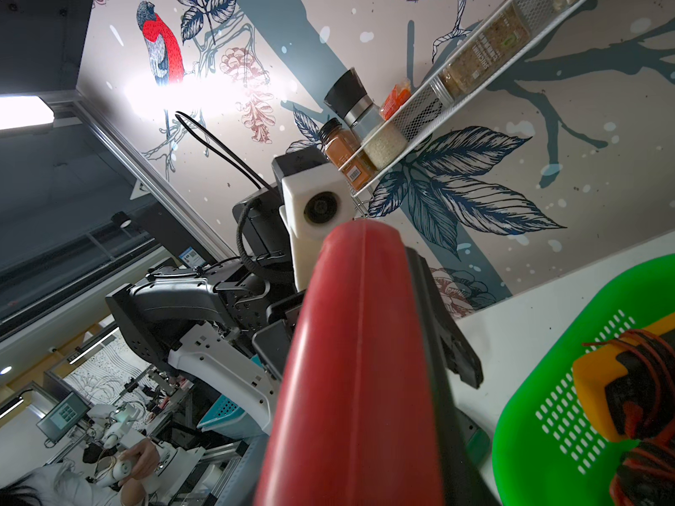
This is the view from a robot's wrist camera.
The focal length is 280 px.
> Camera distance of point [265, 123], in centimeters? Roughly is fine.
Roughly 62 centimeters
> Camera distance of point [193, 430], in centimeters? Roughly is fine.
Roughly 160 centimeters
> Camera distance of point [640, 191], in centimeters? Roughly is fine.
Roughly 39 centimeters
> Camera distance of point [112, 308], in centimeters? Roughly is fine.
Roughly 41 centimeters
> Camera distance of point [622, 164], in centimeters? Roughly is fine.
Roughly 39 centimeters
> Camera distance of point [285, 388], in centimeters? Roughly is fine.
Roughly 7 centimeters
